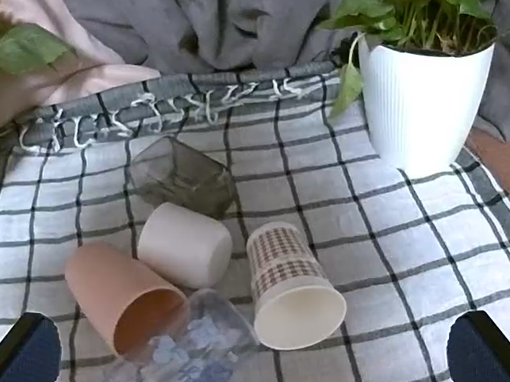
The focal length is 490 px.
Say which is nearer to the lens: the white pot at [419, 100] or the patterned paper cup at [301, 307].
The patterned paper cup.
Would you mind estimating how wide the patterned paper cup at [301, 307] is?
2.3 inches.
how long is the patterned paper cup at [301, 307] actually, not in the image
4.1 inches.
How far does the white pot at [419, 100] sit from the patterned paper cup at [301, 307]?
8.9 inches.
